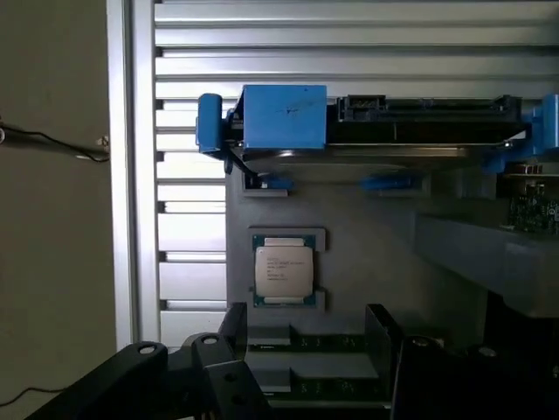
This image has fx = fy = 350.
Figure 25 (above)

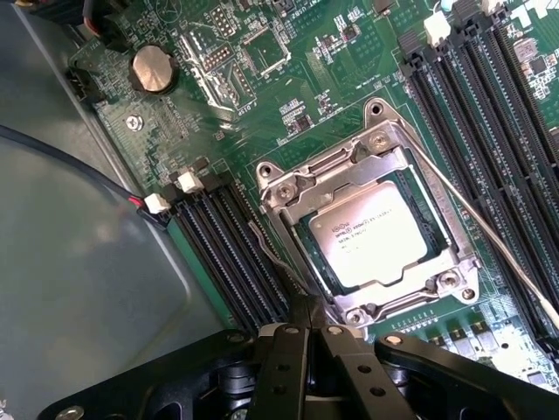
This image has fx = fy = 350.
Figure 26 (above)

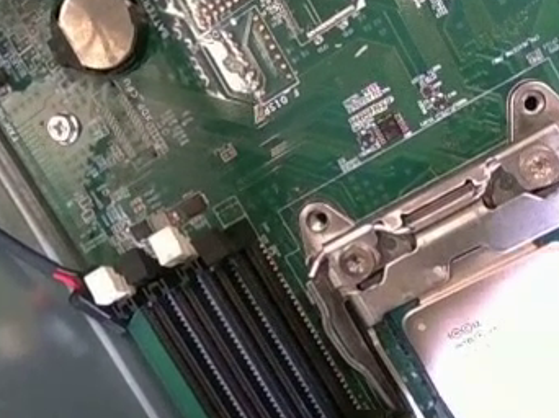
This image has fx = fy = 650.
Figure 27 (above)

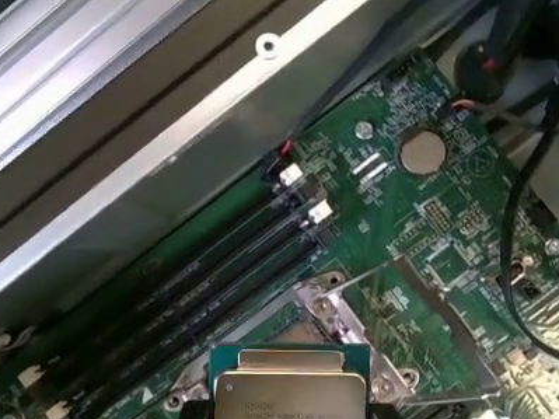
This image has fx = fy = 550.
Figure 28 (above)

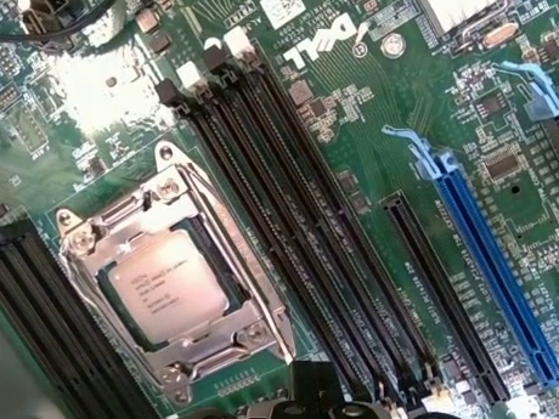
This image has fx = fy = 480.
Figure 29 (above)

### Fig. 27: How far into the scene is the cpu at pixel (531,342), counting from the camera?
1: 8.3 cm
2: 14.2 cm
2

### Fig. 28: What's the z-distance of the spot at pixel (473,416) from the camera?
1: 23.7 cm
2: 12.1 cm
1

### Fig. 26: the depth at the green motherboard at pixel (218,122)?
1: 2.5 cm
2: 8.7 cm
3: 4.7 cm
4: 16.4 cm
4

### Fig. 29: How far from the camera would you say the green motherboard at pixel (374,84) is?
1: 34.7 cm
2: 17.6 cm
2

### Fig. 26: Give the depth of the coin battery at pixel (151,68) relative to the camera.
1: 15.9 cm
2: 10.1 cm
1

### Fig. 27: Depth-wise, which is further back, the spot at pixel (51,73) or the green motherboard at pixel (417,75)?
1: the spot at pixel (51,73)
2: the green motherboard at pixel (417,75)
1

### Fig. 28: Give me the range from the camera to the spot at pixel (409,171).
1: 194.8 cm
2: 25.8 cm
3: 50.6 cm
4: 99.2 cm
2

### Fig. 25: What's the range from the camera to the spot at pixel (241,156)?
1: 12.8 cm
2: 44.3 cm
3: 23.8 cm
1

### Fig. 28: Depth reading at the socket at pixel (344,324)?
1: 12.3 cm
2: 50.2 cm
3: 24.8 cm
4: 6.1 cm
3

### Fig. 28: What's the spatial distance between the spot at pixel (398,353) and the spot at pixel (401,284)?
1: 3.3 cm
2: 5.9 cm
1

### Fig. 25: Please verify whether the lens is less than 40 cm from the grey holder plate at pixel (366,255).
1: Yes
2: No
1

